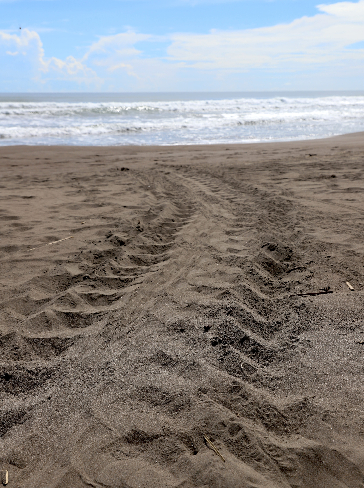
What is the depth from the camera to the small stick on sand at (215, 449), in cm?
148.0
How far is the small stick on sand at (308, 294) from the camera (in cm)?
263.5
